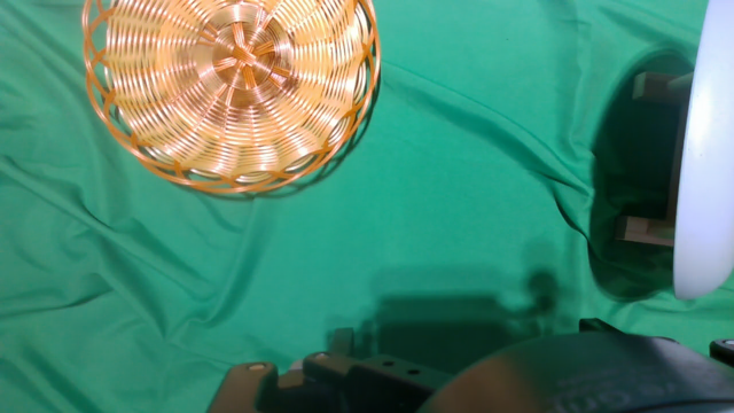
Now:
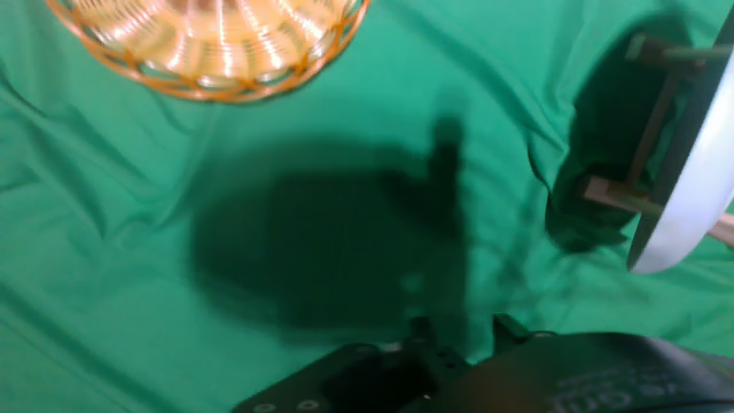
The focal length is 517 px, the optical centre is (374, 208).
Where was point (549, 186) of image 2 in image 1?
[586, 234]
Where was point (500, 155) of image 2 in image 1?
[528, 208]
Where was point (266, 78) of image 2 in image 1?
[294, 167]
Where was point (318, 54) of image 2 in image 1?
[336, 139]
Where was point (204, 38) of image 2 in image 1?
[241, 143]
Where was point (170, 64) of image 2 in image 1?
[213, 169]
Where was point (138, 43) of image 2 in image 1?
[185, 155]
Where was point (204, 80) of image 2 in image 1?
[242, 177]
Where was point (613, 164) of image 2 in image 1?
[649, 201]
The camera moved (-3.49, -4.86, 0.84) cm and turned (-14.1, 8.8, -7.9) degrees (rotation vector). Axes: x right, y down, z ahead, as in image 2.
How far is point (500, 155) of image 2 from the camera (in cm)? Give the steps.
Same point in image 1: (528, 208)
Lens distortion: small
Corrected for the turn = (528, 208) rotated by (14.1, -8.8, 7.9) degrees = (455, 96)
Disparity in y = 96 − 155 = -59 px
Pixels from centre = 96 − 208 = -112 px
Depth = (focal length × move down − pixels from centre × move ahead) / disparity = (517 × (-4.86) − (-112) × 0.84) / (-59) = (-2512.62 − (-94.08)) / (-59) = -2418.54 / (-59) = 41.0 cm
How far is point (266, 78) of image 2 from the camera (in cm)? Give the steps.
Same point in image 1: (294, 167)
Lens distortion: small
Corrected for the turn = (294, 167) rotated by (14.1, -8.8, 7.9) degrees = (219, 12)
Disparity in y = 12 − 78 = -66 px
Pixels from centre = 12 − 208 = -196 px
Depth = (focal length × move down − pixels from centre × move ahead) / disparity = (517 × (-4.86) − (-196) × 0.84) / (-66) = (-2512.62 − (-164.64)) / (-66) = -2347.98 / (-66) = 35.6 cm
